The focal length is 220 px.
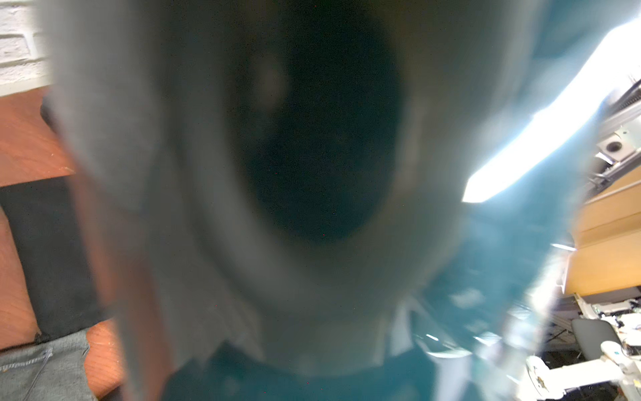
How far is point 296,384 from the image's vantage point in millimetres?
65

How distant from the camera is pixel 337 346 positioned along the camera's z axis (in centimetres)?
15.0

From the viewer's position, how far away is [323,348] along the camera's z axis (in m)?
0.158

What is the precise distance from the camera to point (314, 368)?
0.520 feet

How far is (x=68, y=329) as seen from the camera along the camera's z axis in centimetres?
30.6

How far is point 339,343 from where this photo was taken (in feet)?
0.392

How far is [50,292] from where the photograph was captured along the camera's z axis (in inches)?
12.42

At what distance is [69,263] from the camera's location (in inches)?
13.37

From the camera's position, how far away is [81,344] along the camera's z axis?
0.294 m
